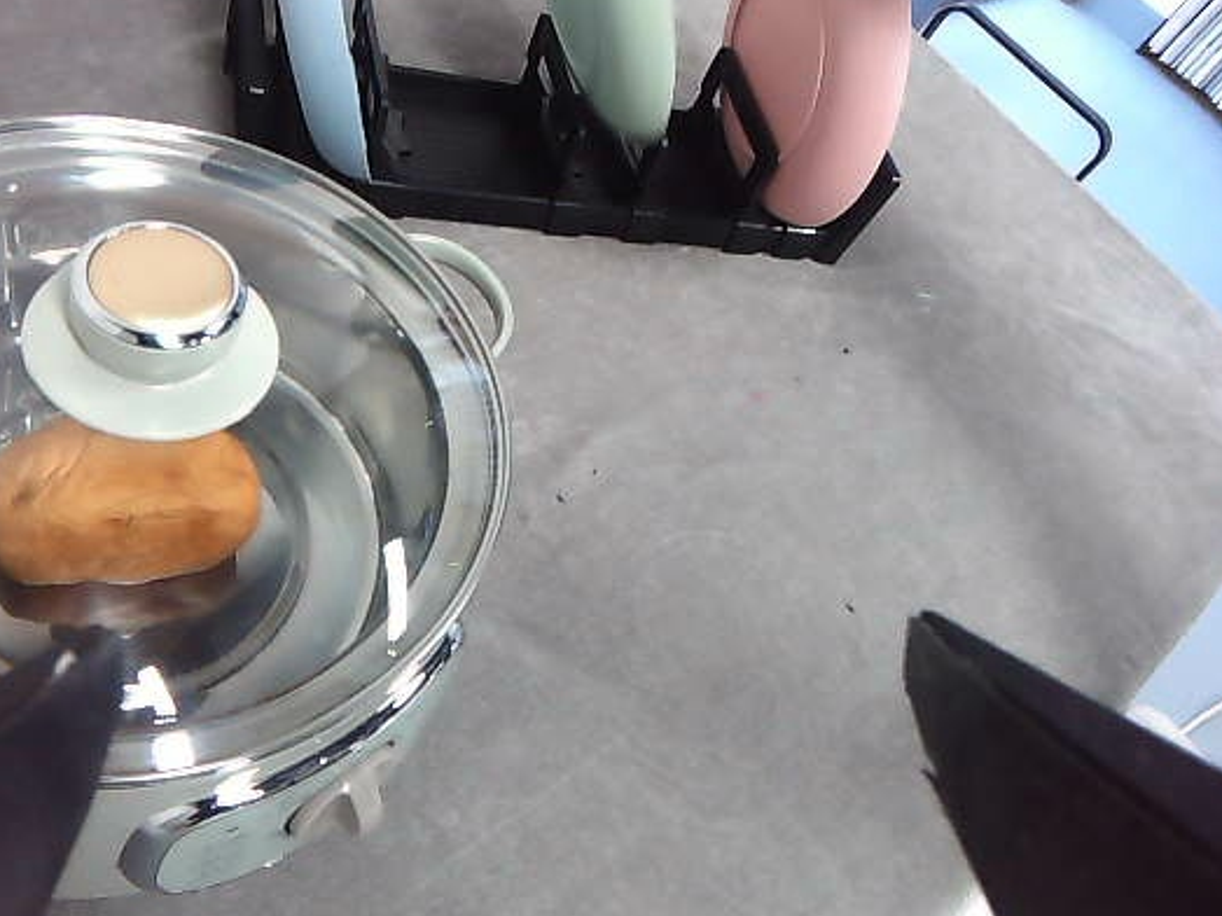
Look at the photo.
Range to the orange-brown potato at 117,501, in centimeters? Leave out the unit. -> 35.6
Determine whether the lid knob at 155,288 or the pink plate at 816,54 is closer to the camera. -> lid knob
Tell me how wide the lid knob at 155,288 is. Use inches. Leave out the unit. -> 2.4
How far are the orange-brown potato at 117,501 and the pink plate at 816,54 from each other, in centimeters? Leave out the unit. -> 44.4
